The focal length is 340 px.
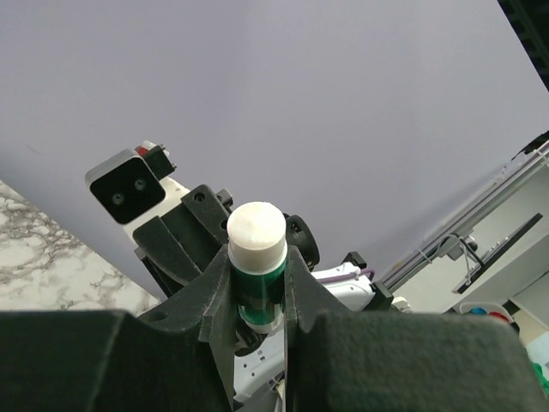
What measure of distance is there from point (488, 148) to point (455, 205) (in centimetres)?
14.3

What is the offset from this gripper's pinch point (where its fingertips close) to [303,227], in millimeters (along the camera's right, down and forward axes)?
(32, -2, 182)

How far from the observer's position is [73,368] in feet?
0.098

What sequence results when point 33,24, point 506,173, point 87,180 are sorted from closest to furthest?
point 87,180, point 33,24, point 506,173

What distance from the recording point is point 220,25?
633 mm

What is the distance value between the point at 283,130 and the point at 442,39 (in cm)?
35.8

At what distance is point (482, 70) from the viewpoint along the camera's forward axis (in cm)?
67.8

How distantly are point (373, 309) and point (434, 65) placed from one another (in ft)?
1.654

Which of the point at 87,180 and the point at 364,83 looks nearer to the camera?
the point at 87,180

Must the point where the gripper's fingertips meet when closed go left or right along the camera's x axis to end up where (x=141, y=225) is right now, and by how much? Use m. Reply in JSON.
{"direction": "left", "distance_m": 0.084}

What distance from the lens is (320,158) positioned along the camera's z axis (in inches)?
28.72

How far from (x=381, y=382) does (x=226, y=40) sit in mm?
709

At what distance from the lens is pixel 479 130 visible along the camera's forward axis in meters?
0.723

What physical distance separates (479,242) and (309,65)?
0.590 meters

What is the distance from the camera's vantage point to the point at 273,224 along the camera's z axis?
0.344ft

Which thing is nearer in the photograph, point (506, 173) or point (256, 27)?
point (256, 27)

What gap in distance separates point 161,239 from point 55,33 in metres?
0.639

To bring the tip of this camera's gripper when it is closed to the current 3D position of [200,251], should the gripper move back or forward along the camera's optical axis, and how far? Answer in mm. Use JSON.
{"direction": "forward", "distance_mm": 83}

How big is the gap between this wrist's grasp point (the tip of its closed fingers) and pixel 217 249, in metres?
0.094

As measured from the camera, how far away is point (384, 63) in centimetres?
66.6

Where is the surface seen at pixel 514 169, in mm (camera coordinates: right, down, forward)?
(534, -92, 750)

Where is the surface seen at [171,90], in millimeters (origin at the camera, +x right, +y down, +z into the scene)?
(-213, -239, 670)

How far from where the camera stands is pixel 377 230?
0.796 meters

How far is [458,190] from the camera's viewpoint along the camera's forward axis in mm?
770

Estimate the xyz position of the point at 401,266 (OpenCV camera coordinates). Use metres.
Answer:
(0.301, 0.137, 0.816)

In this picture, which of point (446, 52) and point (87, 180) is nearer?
point (87, 180)

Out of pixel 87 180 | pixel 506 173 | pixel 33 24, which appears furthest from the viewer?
pixel 506 173
